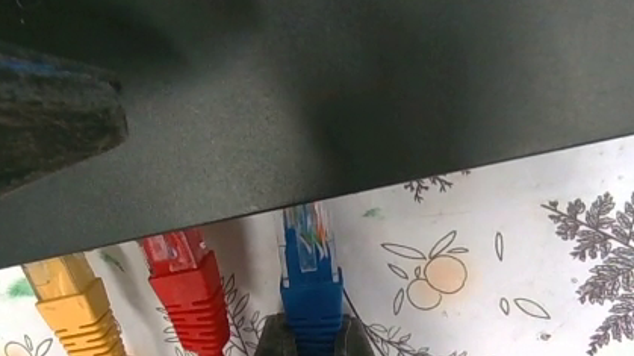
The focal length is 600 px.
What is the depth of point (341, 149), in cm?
10.3
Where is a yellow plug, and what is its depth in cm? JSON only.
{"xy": [76, 308], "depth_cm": 13.4}
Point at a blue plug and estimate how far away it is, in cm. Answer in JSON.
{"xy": [313, 293], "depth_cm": 12.5}
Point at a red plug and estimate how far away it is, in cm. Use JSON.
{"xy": [192, 296], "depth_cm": 13.1}
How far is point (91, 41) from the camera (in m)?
0.101
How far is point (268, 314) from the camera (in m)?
0.154
